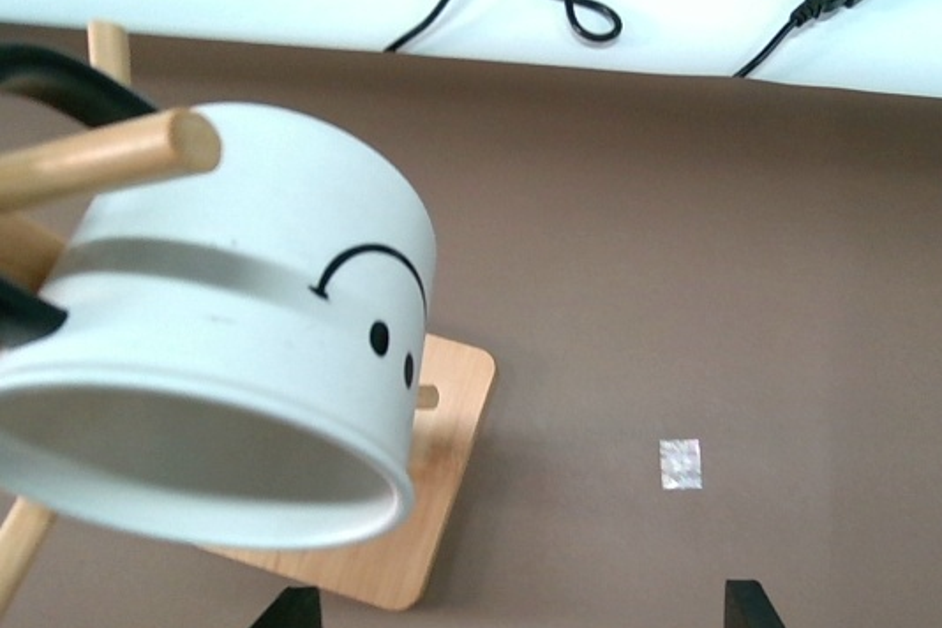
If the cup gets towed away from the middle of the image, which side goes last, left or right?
right
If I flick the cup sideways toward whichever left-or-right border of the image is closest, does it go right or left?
left
